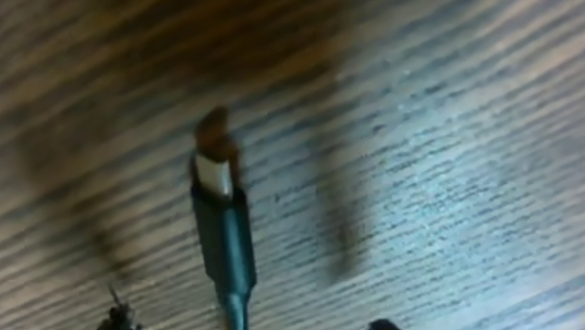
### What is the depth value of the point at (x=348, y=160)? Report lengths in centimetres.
9.2 cm.

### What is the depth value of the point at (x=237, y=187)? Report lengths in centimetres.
9.3 cm.

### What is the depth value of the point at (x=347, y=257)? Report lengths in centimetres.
10.5 cm.

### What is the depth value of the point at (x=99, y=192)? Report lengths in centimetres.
9.2 cm.

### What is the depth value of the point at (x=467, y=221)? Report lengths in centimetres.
10.1 cm.

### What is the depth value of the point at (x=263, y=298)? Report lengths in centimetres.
11.0 cm.

